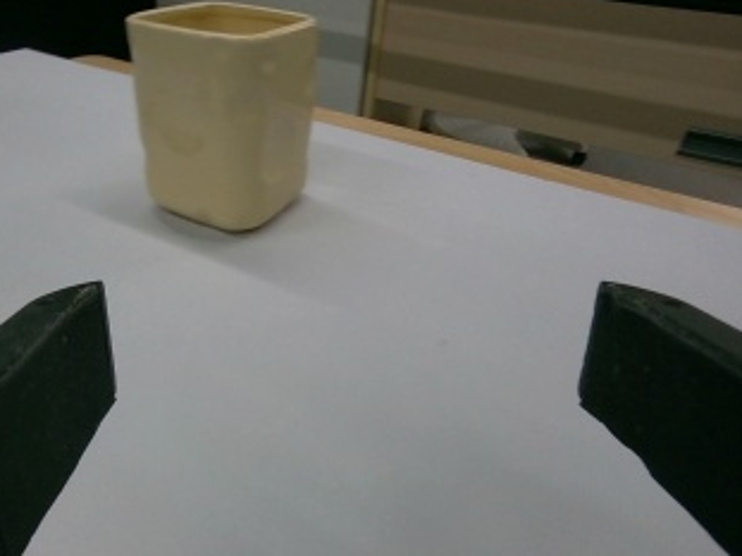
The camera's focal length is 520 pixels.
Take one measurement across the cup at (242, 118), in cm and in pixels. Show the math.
True span ≈ 9.8 cm
Edges: (139, 118), (311, 118)
Apparent span = 311 - 139 = 172 px
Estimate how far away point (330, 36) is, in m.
1.47
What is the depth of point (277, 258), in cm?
29.1
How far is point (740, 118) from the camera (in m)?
1.13
